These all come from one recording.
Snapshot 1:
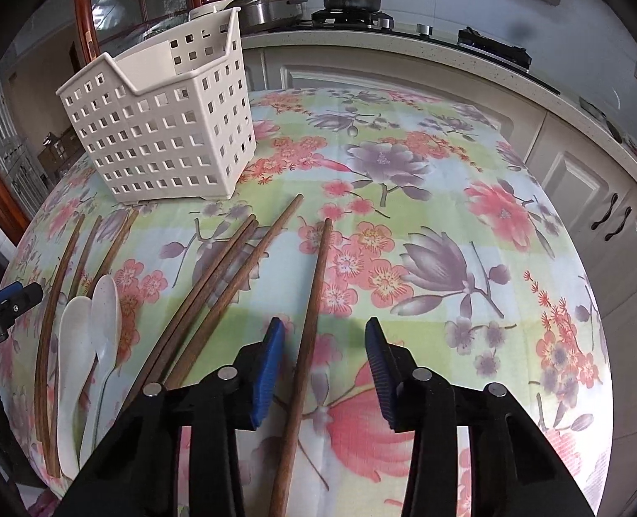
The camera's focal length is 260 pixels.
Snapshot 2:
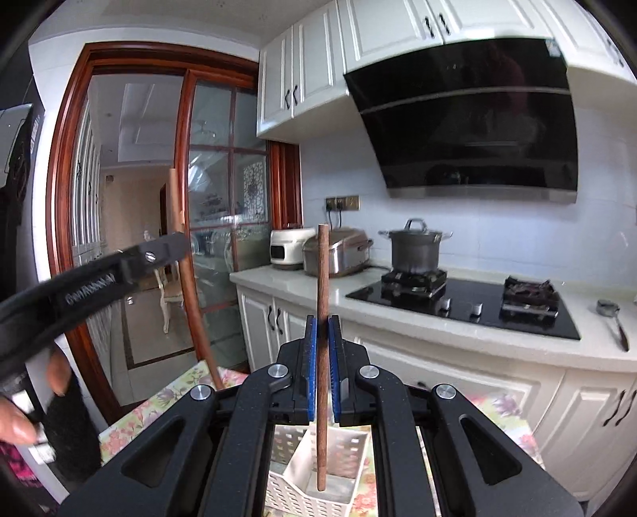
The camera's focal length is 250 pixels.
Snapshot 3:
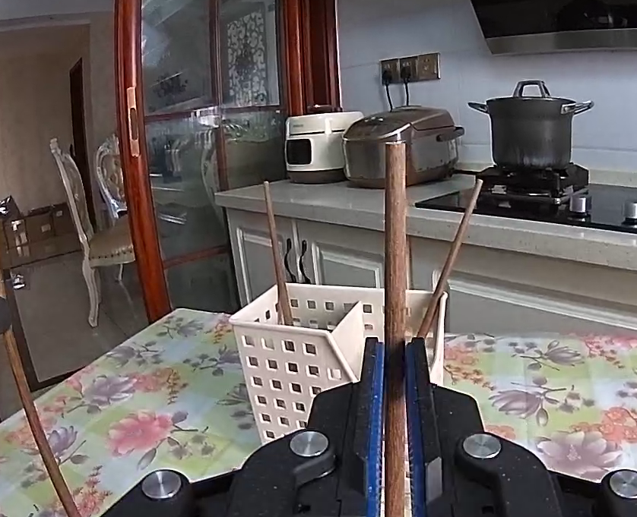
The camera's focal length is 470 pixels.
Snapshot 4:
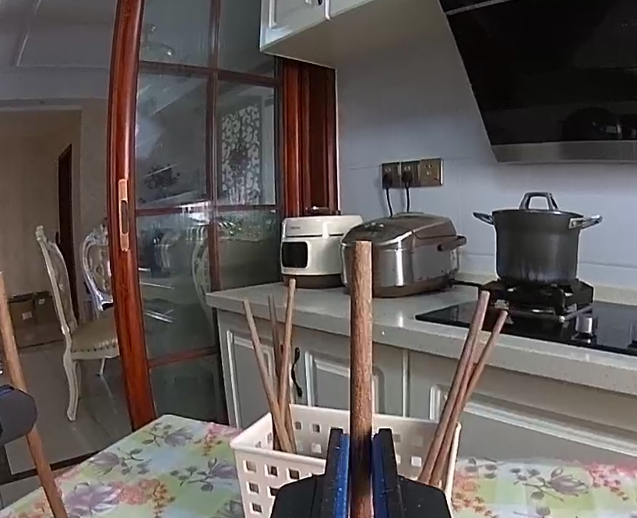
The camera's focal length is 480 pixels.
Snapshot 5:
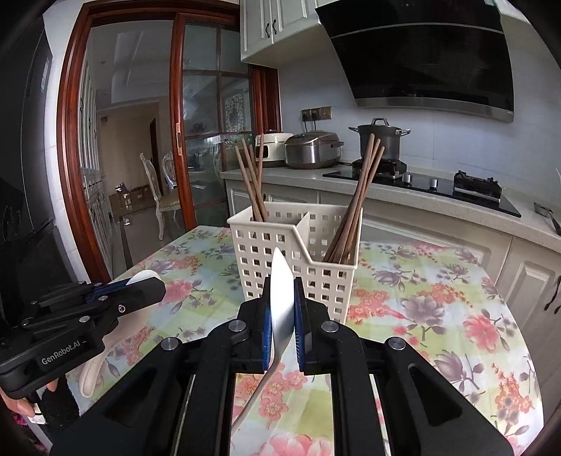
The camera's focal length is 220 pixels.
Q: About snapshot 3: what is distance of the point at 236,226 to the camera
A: 58.8 inches
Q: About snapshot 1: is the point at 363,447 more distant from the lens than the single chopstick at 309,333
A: No
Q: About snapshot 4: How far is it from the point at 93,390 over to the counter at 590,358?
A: 124.8 inches
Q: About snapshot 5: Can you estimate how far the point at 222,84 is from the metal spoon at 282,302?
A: 68.3 inches
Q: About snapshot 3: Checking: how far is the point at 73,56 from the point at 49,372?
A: 174.5 inches
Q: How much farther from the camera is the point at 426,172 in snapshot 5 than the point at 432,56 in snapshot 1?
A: 23.6 inches
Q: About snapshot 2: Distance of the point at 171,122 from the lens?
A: 111.3 inches
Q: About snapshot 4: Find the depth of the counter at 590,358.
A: 25.5 inches
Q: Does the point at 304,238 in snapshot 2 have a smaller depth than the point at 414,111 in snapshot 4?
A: Yes
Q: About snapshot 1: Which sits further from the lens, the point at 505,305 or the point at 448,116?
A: The point at 448,116
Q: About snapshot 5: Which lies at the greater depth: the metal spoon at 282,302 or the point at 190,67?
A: The point at 190,67
